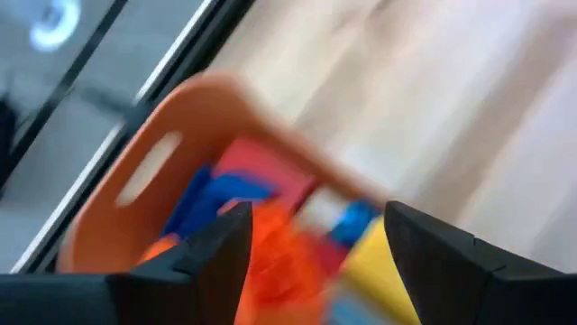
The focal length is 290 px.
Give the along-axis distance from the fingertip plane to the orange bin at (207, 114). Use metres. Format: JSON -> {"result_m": 0.079}
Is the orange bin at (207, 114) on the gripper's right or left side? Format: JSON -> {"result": "left"}
